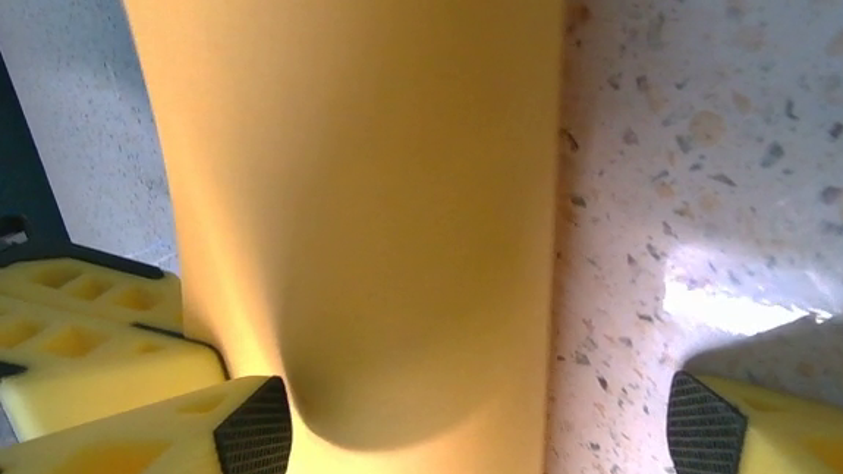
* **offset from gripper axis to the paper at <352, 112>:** Left by 0.7 in; up by 1.9 in
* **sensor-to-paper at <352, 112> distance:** 3.0 in
